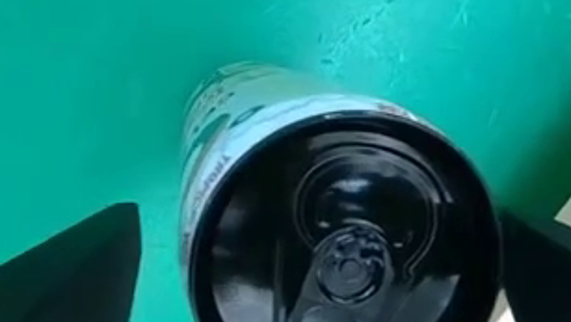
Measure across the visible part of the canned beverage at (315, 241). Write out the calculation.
Physical size ≈ 5.6 cm
Edges: (181, 241), (499, 241)
Size in pixels = 499 - 181 = 318 px
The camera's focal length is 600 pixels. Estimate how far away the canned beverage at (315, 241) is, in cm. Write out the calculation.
Depth = focal length · physical size / size in pixels = 600 · 5.6 / 318 = 10.6 cm
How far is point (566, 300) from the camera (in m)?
0.08
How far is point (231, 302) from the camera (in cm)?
10.6
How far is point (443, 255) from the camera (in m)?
0.11
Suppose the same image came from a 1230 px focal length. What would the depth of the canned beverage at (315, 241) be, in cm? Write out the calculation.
Depth = focal length · physical size / size in pixels = 1230 · 5.6 / 318 = 21.7 cm
